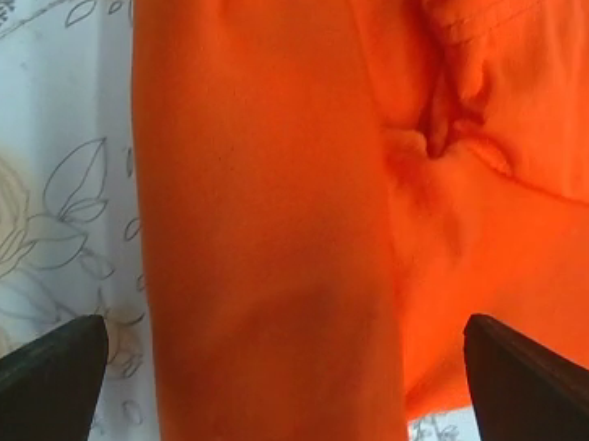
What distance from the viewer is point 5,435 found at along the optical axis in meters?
0.10

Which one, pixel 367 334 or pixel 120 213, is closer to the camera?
pixel 367 334

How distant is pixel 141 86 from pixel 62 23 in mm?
57

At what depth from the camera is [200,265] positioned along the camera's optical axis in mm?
139

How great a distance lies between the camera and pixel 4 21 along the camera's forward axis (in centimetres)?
17.0

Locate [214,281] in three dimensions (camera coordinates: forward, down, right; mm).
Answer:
(140, 13, -18)

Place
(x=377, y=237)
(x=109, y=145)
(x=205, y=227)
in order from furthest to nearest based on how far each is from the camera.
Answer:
1. (x=109, y=145)
2. (x=377, y=237)
3. (x=205, y=227)

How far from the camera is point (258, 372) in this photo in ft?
0.48

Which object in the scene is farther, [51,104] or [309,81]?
[51,104]

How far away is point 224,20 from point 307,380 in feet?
0.27

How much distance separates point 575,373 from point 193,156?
0.274 ft

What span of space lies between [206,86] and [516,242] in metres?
0.12

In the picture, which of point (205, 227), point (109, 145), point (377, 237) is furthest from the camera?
point (109, 145)

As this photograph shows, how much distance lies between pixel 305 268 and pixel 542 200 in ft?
0.33

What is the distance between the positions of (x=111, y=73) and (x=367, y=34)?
77 mm

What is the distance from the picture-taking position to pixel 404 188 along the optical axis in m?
0.19

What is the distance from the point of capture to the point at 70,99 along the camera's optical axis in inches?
6.95

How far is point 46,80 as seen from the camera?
174 mm

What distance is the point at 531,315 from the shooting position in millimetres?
215

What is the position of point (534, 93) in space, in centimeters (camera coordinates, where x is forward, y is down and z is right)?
(19.2, -3.8, 7.2)

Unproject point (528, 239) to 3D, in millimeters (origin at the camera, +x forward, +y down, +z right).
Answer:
(210, 6, 77)

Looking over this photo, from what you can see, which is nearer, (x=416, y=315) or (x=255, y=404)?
(x=255, y=404)

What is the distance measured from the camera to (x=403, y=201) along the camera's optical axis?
192 mm
